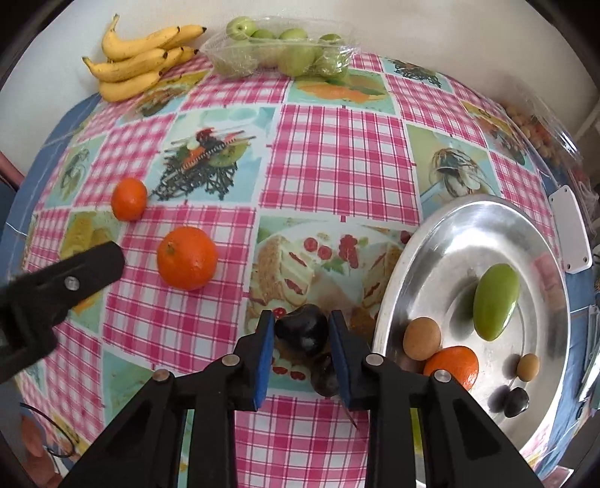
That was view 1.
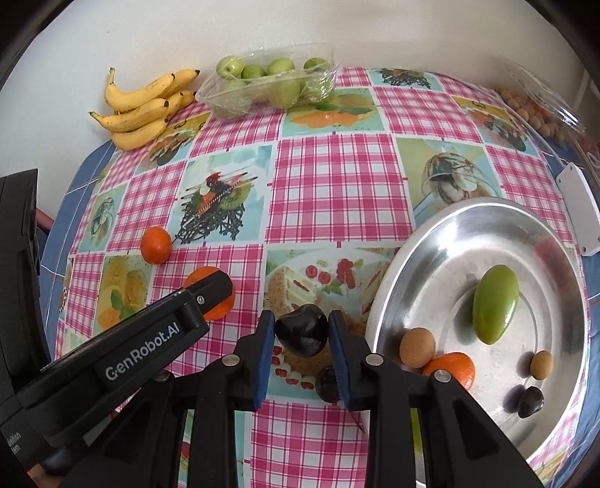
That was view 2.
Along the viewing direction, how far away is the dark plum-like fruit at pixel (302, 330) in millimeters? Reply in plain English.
I'd say 112mm.
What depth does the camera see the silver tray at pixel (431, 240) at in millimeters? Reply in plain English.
It's roughly 140mm from the lens.
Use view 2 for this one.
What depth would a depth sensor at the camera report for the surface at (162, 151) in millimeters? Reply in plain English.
About 285mm from the camera.
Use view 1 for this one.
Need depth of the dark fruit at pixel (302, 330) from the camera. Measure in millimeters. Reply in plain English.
117mm, roughly.
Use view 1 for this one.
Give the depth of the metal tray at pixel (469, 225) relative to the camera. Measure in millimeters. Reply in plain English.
I'd estimate 142mm.
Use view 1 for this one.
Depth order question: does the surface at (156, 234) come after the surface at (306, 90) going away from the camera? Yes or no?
no
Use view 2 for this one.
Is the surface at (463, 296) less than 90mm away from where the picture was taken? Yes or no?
no
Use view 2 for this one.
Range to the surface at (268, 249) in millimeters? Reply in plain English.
Somewhere near 190mm.
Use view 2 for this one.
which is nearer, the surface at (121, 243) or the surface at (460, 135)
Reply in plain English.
That would be the surface at (460, 135).
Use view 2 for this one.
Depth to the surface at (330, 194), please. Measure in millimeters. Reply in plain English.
Depth: 197mm.
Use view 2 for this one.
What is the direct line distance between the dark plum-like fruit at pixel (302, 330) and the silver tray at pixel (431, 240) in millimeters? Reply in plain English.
~106mm
